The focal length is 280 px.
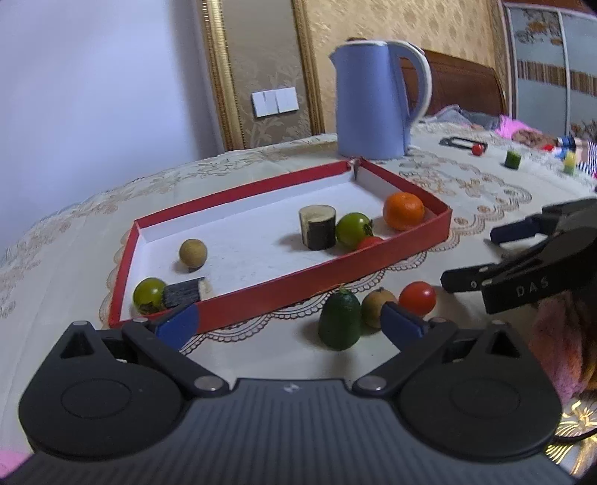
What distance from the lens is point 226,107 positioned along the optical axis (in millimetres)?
814

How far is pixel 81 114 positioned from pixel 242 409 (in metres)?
1.005

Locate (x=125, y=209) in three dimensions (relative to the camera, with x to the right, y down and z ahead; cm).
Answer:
(-30.4, -4.7, 44.5)

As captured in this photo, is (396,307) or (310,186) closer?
(396,307)

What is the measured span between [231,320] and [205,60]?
34.17 inches

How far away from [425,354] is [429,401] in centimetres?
2.2

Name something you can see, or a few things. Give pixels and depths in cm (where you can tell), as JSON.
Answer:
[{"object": "red tray", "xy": [261, 299], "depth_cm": 19.0}, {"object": "red tomato", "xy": [417, 299], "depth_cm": 17.0}, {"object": "blue kettle", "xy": [373, 101], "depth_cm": 43.6}, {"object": "brown longan", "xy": [377, 306]}, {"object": "dark slab", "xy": [183, 293], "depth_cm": 18.2}]

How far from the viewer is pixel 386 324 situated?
125 millimetres

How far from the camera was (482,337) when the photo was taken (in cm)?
7.1

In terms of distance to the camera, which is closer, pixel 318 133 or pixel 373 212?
pixel 373 212

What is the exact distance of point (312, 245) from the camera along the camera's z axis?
0.863ft

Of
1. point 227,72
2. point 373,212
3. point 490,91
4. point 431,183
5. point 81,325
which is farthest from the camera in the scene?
point 490,91

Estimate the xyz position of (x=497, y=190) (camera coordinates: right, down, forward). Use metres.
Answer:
(0.305, -0.066, 0.325)

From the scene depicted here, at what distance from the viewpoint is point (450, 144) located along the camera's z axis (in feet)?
1.759

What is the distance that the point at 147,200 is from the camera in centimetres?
46.0

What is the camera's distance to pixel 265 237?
0.962 ft

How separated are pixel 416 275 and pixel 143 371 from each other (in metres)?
0.213

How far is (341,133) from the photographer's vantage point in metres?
0.510
